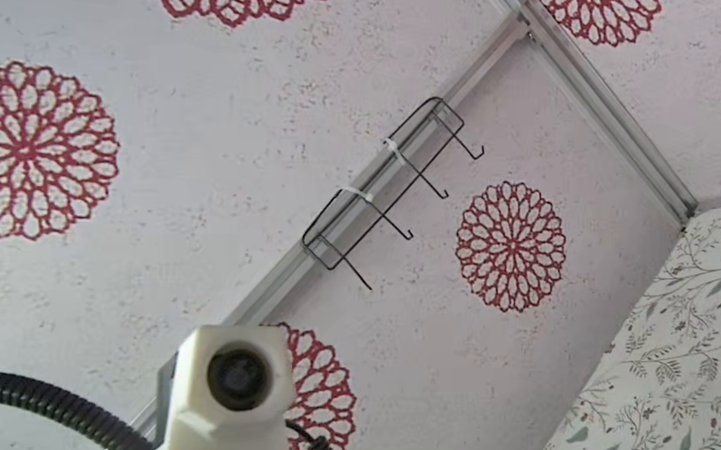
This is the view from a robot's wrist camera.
point (x=674, y=103) z-depth (centimeters) ... 69.5
spatial distance point (x=352, y=145) to point (x=281, y=184) (centimeters) ... 9.8
point (x=649, y=373)-to-point (x=608, y=74) depth gap (centimeters) ... 17.2
distance camera to point (x=352, y=145) (centimeters) ... 72.3
point (x=38, y=278) depth value (centimeters) ... 64.7
point (x=281, y=184) depth (centimeters) ... 70.2
Euclidean point (x=153, y=144)–point (x=608, y=74) (centimeters) ... 59.2
